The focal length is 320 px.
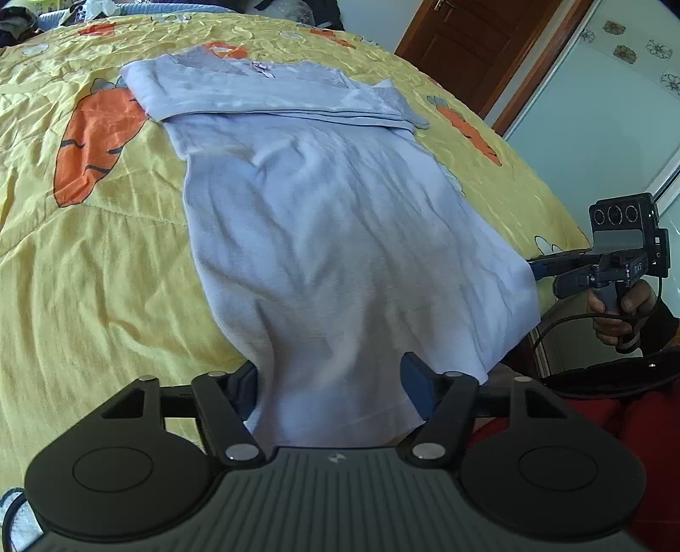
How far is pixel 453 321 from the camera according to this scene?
0.221 metres

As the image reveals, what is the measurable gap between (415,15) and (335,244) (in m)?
2.337

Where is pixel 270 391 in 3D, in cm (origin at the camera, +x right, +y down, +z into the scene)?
(-3.2, 5.2, 14.5)

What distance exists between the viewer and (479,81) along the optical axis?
6.311 ft

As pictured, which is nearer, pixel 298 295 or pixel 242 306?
pixel 242 306

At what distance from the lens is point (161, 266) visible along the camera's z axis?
6.43 inches

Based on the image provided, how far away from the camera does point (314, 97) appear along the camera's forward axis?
340mm

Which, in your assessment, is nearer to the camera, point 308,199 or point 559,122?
point 308,199

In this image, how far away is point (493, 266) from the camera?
0.278 metres

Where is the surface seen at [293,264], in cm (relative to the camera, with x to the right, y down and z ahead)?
(-2.6, -1.1, 19.4)

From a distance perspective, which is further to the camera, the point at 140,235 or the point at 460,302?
the point at 460,302

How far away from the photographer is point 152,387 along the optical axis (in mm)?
83

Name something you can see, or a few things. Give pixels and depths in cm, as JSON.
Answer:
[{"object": "yellow bedspread", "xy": [85, 263], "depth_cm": 14.2}, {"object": "brown door", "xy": [467, 55], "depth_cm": 176.3}]

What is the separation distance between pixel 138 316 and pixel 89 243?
0.062 meters

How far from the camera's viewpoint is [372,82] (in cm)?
48.4

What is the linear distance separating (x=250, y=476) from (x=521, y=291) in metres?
0.290

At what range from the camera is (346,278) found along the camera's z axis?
0.203 m

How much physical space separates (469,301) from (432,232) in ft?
0.228
